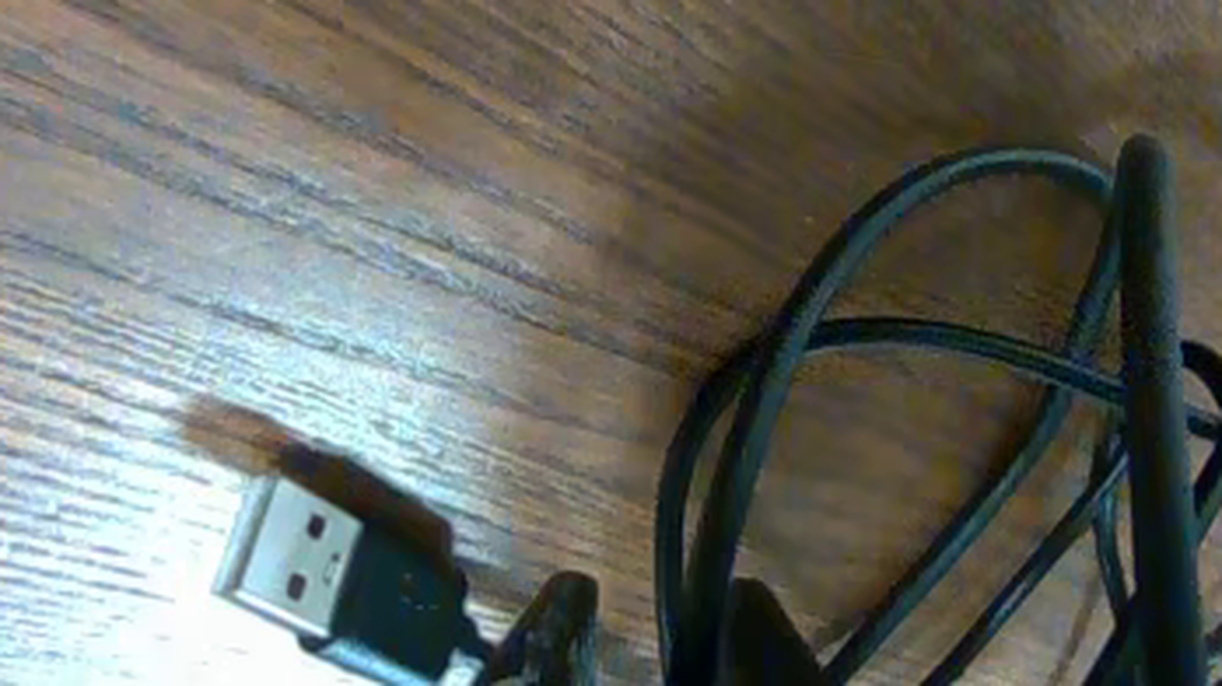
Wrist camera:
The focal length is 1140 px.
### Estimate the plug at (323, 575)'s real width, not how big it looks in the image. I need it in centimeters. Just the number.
1.5

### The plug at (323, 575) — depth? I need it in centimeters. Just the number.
11.6

